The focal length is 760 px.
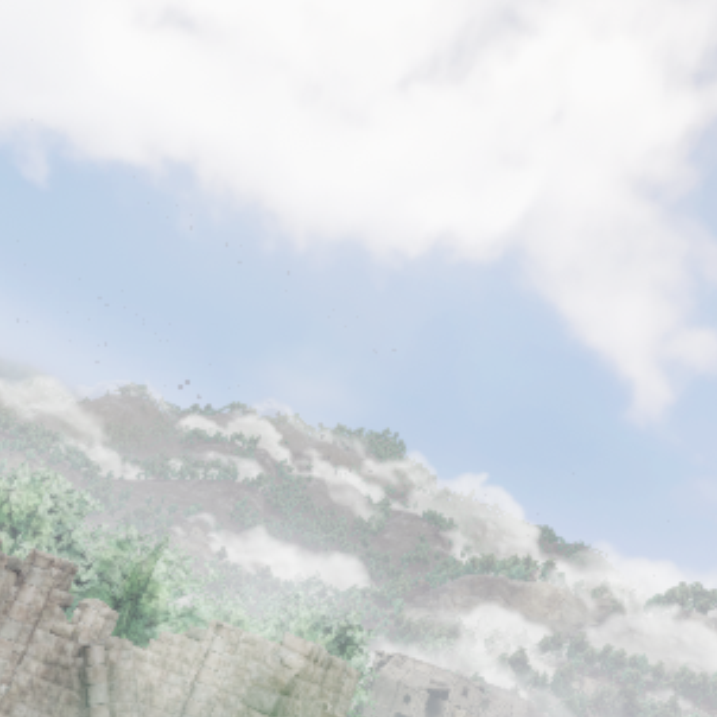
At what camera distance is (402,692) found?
7433 centimetres

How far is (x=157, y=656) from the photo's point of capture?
2742 centimetres

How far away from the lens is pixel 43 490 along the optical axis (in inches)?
1650

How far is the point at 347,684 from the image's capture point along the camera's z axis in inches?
1033

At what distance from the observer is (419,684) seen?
74.4 meters

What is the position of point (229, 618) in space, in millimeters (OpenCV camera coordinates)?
(-7083, 14340, 38992)

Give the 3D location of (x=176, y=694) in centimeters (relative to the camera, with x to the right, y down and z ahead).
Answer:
(-693, 1290, 2674)

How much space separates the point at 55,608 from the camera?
23.6m

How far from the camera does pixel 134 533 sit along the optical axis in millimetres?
34571

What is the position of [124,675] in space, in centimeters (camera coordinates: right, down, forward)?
(-760, 1038, 2276)

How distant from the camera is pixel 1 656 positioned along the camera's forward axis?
2247 cm

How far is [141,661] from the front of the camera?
27.4m
